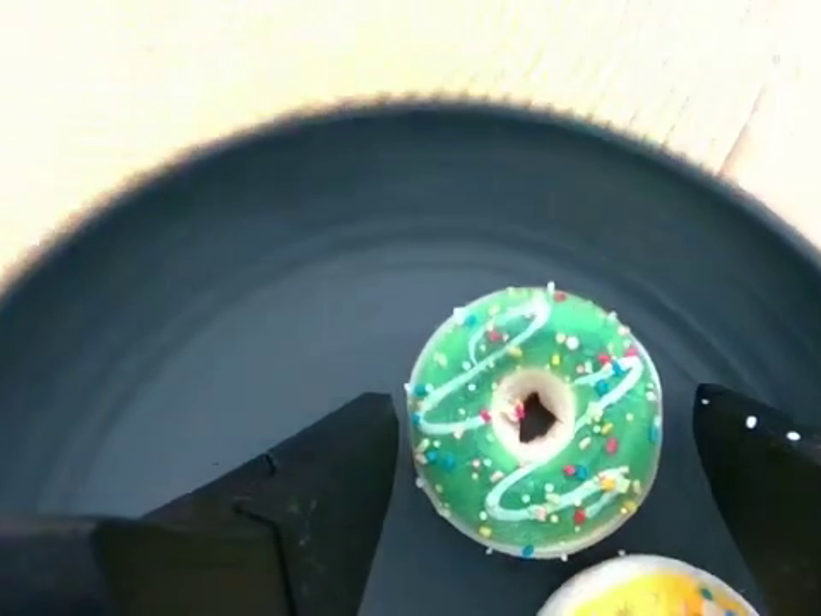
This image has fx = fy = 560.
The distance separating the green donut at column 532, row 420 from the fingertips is 1 centimeter.
